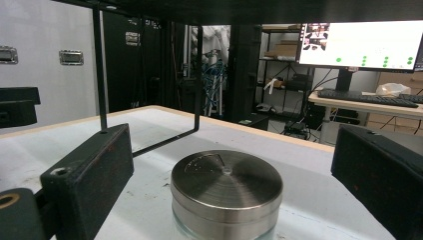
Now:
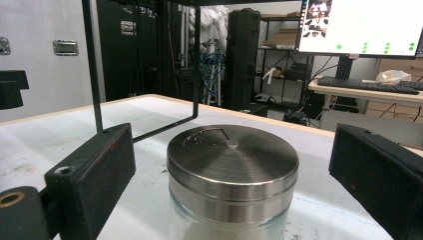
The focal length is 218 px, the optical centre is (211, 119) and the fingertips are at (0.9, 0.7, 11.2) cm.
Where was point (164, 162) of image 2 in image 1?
[166, 176]
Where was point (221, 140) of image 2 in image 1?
[217, 166]
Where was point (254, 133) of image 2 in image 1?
[247, 159]
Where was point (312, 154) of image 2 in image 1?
[309, 169]
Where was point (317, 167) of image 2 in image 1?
[313, 182]
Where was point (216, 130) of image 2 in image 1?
[214, 156]
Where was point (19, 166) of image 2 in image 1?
[29, 178]
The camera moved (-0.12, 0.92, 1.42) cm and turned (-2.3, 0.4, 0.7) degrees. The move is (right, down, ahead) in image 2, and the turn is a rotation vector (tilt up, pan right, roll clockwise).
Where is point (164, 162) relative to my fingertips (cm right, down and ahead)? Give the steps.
Same point in image 1: (166, 176)
Lens distortion: small
Corrected for the turn = (166, 176) rotated by (2.3, -0.4, -0.7) degrees = (165, 167)
Shift in y = 167 − 162 = 5 px, too small to triangulate
Estimated depth ≈ 26.8 cm
Right of the camera = (x − centre x) × depth ÷ focal length = (164 − 211) × 26.8 ÷ 218 = -5.8 cm
Down from the camera = (y − centre y) × depth ÷ focal length = (162 − 119) × 26.8 ÷ 218 = 5.3 cm
Offset = (right, down, depth) − fingertips = (-5.8, 5.3, 26.8) − (0.9, 0.7, 11.2) = (-6.7, 4.6, 15.6) cm
Would closing now pinch that exact spot? no
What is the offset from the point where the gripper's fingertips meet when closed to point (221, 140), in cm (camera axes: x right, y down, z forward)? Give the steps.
Same point in image 1: (217, 166)
Lens distortion: small
Corrected for the turn = (217, 166) rotated by (2.3, -0.4, -0.7) degrees = (216, 157)
Shift in y = 157 − 140 = 17 px
Pixels from centre = 157 − 119 = 38 px
Depth = (focal length × move down − pixels from centre × move ahead) ÷ shift = (218 × 0.92 − 38 × 1.42) ÷ 17 = (200.56 − 53.96) ÷ 17 = 146.6 ÷ 17 = 8.6 cm
Right of the camera = (x − centre x) × depth ÷ focal length = (221 − 211) × 8.6 ÷ 218 = 0.4 cm
Down from the camera = (y − centre y) × depth ÷ focal length = (140 − 119) × 8.6 ÷ 218 = 0.8 cm
Offset = (right, down, depth) − fingertips = (0.4, 0.8, 8.6) − (0.9, 0.7, 11.2) = (-0.5, 0.1, -2.6) cm
Would closing now pinch that exact spot? maybe
